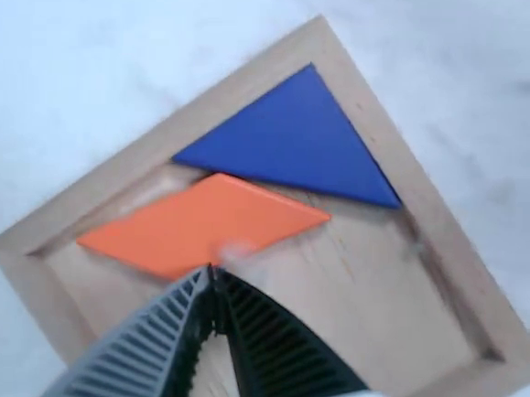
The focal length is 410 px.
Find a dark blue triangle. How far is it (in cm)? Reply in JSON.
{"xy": [297, 138], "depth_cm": 11.6}
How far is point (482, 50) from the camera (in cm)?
11.8
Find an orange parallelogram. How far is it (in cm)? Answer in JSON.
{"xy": [200, 226], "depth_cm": 12.1}
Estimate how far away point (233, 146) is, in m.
0.117
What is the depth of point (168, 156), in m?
0.120
